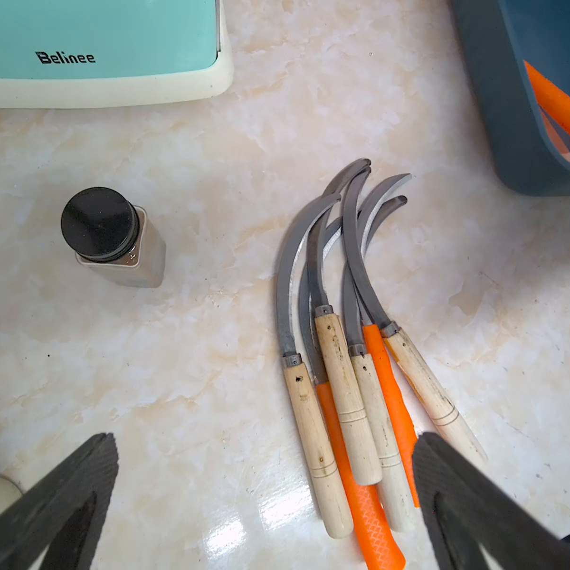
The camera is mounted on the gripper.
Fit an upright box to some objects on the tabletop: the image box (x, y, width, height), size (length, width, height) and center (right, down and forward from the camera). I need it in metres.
1. jar with black lid: [61, 187, 105, 101], [0.049, 0.045, 0.103], [-0.118, -0.023, 0.232] m
2. sickle with wooden handle: [275, 193, 78, 345], [0.262, 0.056, 0.026], [0.022, 0.054, 0.287] m

